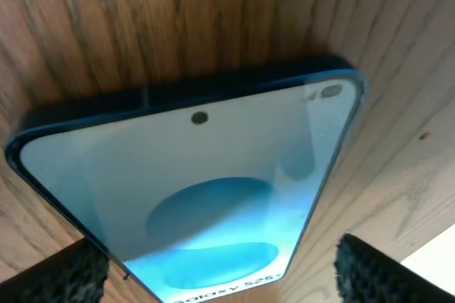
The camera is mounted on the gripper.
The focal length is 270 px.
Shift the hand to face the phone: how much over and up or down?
0.009 m left, then 0.040 m up.
